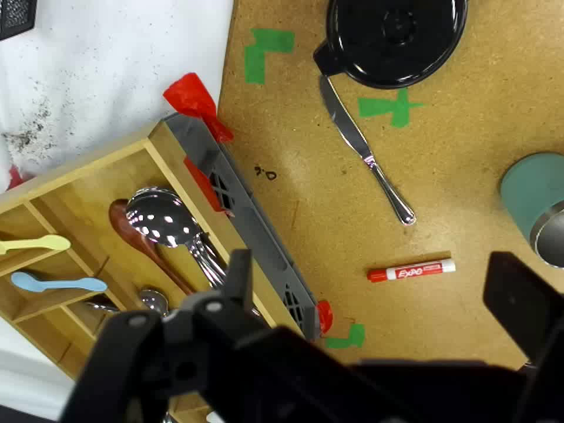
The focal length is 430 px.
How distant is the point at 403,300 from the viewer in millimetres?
686

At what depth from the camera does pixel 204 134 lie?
52.5cm

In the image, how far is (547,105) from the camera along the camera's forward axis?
487 millimetres

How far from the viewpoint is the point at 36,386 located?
3.015 feet

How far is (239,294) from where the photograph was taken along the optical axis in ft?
0.409

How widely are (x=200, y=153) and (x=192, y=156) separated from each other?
0.91 inches

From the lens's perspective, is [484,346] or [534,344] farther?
[484,346]

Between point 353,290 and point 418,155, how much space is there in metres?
0.249

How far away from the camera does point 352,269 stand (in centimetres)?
65.8

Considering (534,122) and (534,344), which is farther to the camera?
(534,122)

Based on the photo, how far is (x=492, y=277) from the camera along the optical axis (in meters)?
0.158

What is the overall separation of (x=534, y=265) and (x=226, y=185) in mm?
457

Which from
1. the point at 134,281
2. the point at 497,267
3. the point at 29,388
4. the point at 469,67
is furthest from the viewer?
the point at 29,388

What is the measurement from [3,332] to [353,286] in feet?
2.182

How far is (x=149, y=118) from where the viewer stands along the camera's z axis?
54.9cm

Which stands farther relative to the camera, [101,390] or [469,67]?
[469,67]

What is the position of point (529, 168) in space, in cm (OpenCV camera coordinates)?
(29.2, -5.1, 50.3)

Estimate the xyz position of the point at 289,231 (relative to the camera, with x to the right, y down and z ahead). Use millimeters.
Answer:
(12, 29, 626)

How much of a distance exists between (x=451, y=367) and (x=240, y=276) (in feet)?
0.213

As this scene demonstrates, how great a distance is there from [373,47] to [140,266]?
354 mm

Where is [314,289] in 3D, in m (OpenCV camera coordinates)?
(0.052, 0.126, 0.690)

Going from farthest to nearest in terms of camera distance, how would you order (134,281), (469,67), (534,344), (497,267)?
(134,281) → (469,67) → (497,267) → (534,344)

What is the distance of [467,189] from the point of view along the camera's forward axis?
0.559 meters
